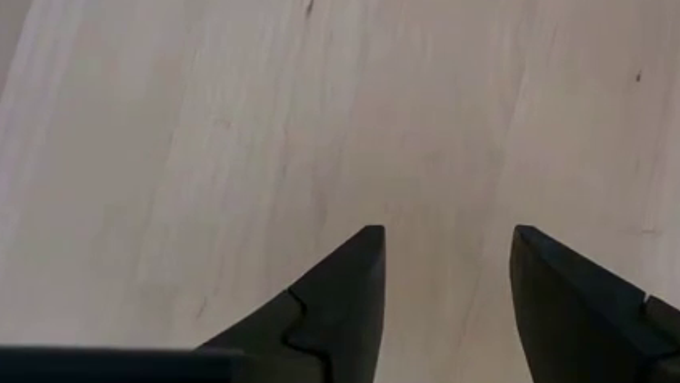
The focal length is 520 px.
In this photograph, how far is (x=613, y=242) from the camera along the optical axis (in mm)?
151

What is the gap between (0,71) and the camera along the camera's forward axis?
0.145 metres

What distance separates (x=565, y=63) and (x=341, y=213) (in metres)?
0.081

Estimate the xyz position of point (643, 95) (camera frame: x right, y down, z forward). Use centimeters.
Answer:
(9.4, -3.0, 15.1)

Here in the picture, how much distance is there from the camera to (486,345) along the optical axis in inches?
5.88

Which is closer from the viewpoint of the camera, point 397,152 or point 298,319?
point 298,319

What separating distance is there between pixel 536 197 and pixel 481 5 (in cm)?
6.0

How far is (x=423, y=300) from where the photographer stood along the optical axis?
14.9 centimetres

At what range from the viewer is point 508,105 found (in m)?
0.150

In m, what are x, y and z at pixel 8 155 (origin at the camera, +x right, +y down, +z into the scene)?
(-0.087, -0.010, 0.145)

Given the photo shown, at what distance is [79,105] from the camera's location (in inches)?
5.75

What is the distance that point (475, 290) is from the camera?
14.9 cm

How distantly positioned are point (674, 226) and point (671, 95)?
4.1cm

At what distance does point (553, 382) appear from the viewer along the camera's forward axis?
78mm

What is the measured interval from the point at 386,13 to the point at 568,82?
5.9 centimetres

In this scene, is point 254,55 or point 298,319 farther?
point 254,55

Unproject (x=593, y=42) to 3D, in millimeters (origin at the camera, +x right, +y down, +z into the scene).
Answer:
(78, -46, 151)

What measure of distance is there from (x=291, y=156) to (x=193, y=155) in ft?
0.087

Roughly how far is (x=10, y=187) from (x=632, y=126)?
178mm

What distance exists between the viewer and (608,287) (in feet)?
0.247
